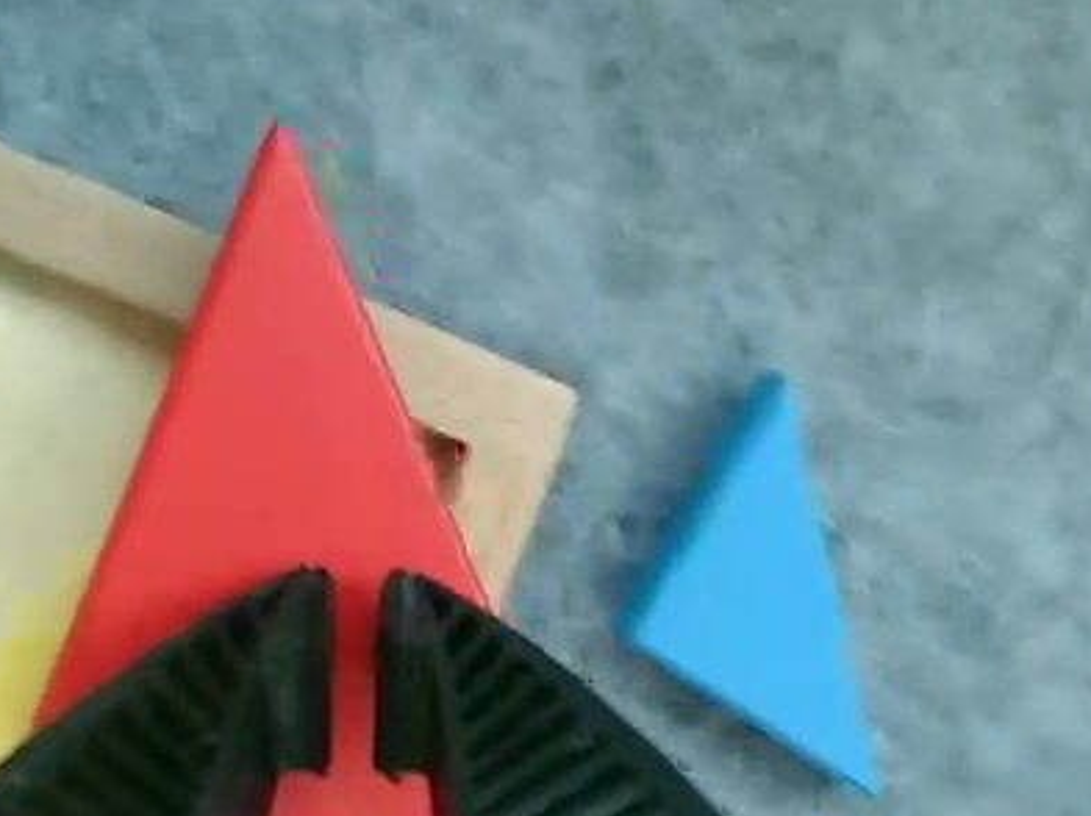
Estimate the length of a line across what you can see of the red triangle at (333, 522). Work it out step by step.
Actual span: about 4.0 cm
Endpoints: (144, 448), (482, 581)
Apparent span = sqrt((482 - 144)^2 + (581 - 448)^2) = 363 px
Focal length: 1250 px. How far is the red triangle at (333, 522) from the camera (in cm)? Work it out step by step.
Distance from the camera = focal length * actual span / apparent span = 1250 * 4.0 / 363 = 13.8 cm
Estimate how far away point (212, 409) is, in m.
0.131
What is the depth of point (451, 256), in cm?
14.9
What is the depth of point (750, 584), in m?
0.143
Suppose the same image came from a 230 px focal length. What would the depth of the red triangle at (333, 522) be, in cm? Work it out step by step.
Distance from the camera = focal length * actual span / apparent span = 230 * 4.0 / 363 = 2.5 cm
